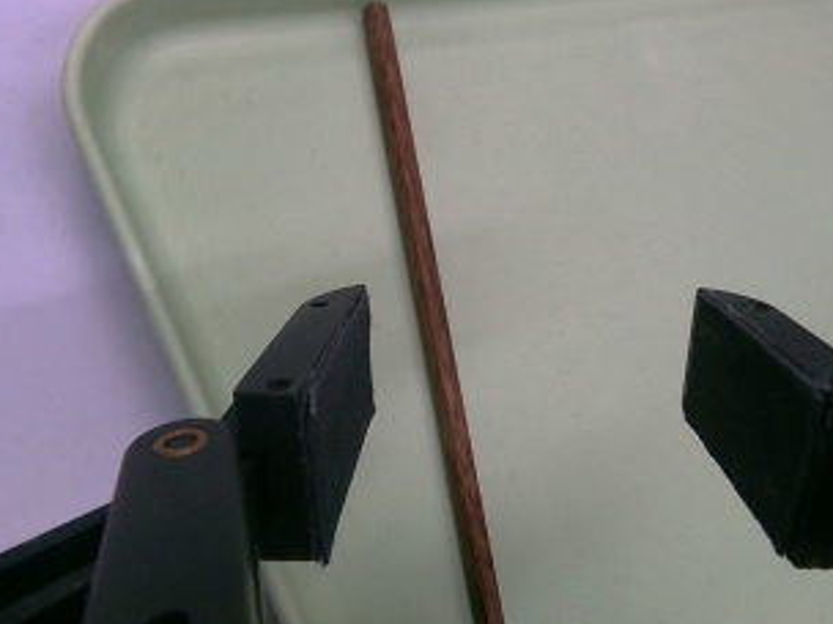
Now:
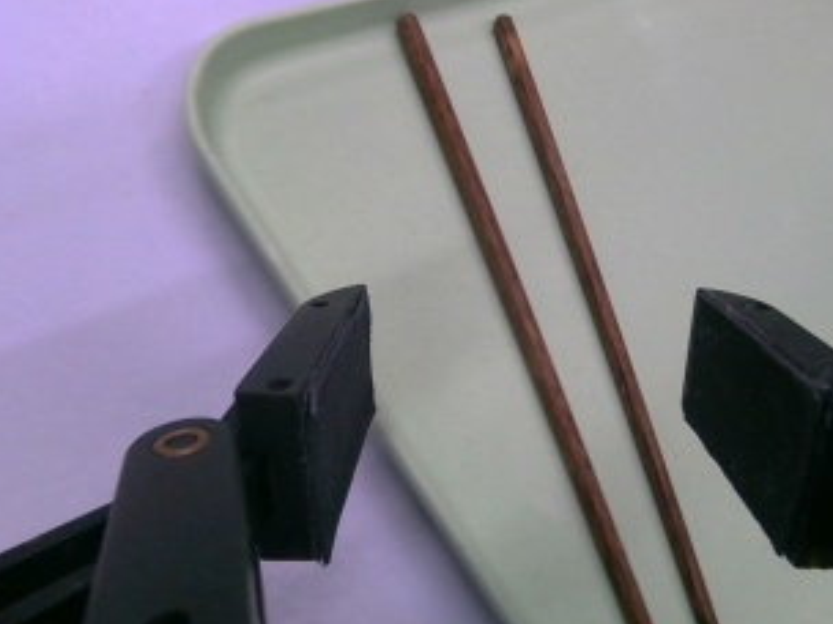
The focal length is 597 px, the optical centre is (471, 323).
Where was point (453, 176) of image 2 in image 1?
[394, 196]
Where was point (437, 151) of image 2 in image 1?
[381, 165]
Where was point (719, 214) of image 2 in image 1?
[697, 281]
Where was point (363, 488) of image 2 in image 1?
hidden
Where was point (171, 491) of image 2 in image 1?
on the gripper
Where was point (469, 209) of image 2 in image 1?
[406, 237]
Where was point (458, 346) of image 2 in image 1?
hidden
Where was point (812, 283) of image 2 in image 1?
hidden
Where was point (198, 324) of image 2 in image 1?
[37, 331]
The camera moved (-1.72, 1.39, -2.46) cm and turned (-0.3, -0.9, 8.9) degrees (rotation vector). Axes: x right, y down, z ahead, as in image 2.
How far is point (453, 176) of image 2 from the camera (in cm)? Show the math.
Same point in image 1: (394, 196)
Lens distortion: small
Without the rotation = (394, 196) rotated by (0.3, 0.9, -8.9) degrees = (384, 206)
Shift in x = 384 − 453 = -69 px
Pixels from centre = 384 − 471 = -87 px
Depth = (focal length × move right − pixels from centre × move ahead) ÷ shift = (597 × (-1.72) − (-87) × (-2.46)) ÷ (-69) = (-1026.84 − 214.02) ÷ (-69) = -1240.86 ÷ (-69) = 18.0 cm
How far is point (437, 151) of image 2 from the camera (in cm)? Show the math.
Same point in image 1: (381, 165)
Lens distortion: small
Without the rotation = (381, 165) rotated by (0.3, 0.9, -8.9) degrees = (367, 177)
Shift in x = 367 − 437 = -70 px
Pixels from centre = 367 − 471 = -104 px
Depth = (focal length × move right − pixels from centre × move ahead) ÷ shift = (597 × (-1.72) − (-104) × (-2.46)) ÷ (-70) = (-1026.84 − 255.84) ÷ (-70) = -1282.68 ÷ (-70) = 18.3 cm
